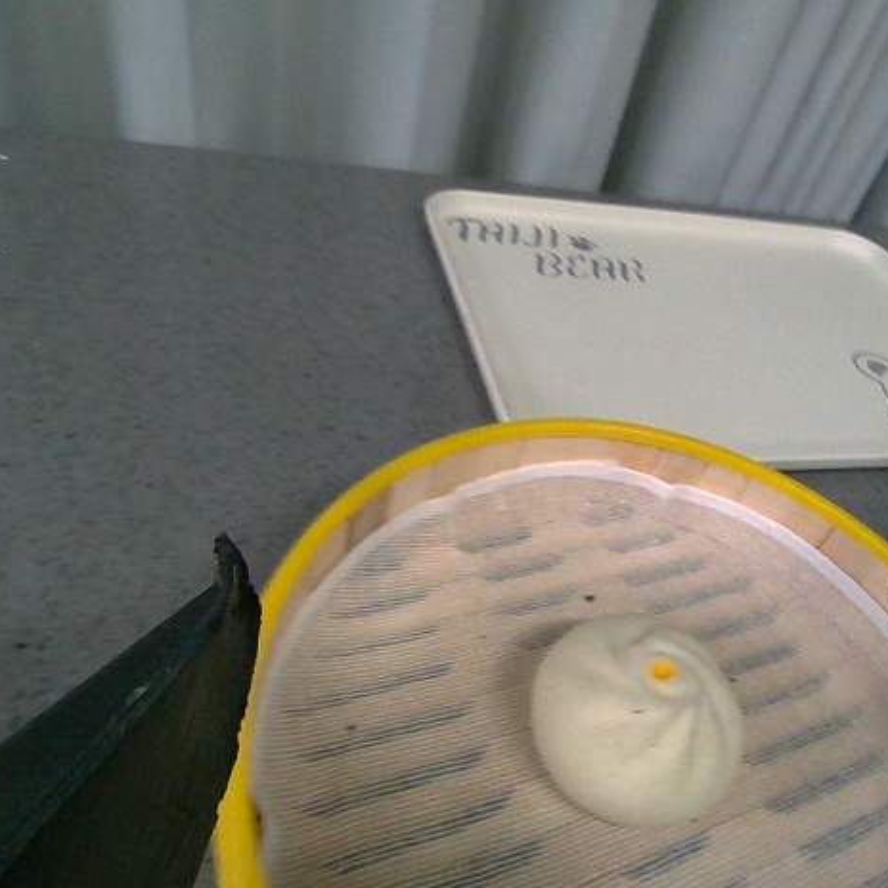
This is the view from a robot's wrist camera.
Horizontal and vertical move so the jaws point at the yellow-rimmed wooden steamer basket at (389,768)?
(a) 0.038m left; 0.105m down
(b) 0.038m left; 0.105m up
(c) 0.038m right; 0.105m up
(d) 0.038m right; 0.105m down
a

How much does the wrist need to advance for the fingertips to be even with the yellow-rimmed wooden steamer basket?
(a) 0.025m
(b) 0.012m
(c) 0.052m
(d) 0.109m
c

